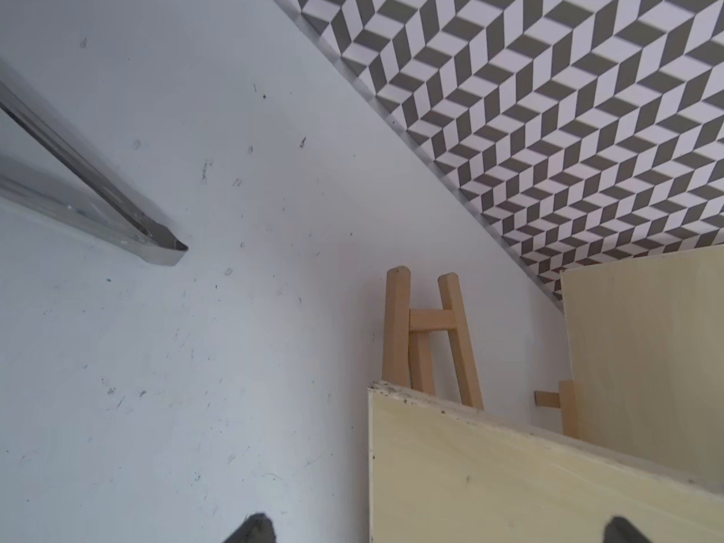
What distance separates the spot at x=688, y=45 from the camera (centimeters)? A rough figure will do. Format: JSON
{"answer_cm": 33}
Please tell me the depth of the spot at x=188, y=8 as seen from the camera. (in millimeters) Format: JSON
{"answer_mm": 333}
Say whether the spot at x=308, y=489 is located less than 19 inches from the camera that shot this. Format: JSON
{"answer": true}
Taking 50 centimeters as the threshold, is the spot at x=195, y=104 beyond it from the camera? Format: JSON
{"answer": false}
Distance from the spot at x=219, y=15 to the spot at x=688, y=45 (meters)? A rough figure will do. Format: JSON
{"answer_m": 0.42}
